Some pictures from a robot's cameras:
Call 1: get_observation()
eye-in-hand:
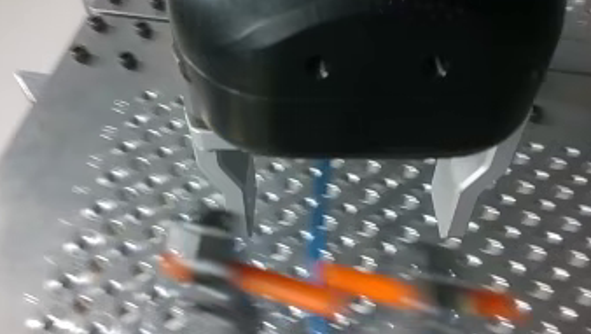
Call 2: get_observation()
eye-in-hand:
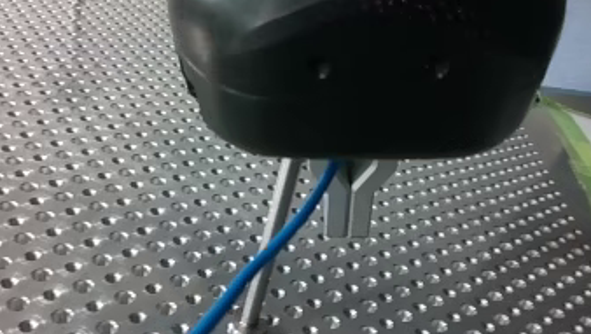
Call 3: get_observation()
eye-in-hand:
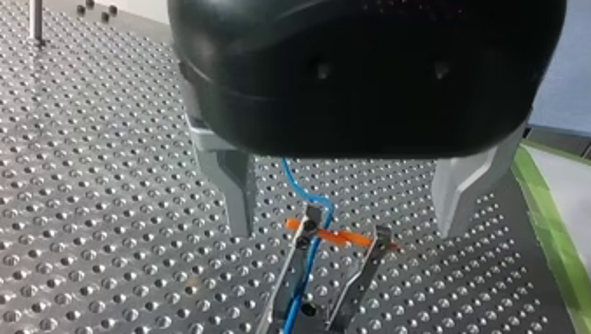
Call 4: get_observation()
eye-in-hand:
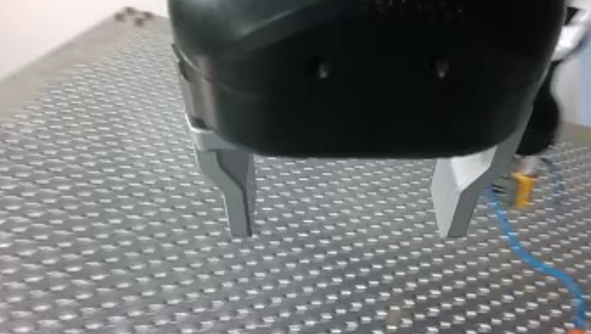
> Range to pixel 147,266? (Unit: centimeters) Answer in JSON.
{"answer_cm": 41.5}
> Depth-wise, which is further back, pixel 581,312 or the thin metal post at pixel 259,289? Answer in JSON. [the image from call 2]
{"answer": "pixel 581,312"}
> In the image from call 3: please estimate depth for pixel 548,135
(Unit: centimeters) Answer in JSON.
{"answer_cm": 77.5}
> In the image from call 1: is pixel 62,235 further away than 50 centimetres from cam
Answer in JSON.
{"answer": false}
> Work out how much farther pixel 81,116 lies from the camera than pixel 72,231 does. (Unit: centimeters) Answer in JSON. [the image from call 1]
{"answer_cm": 4.8}
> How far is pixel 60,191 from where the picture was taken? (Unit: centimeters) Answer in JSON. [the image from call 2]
{"answer_cm": 30.8}
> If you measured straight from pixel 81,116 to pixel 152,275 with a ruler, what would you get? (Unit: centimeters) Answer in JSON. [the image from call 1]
{"answer_cm": 11.3}
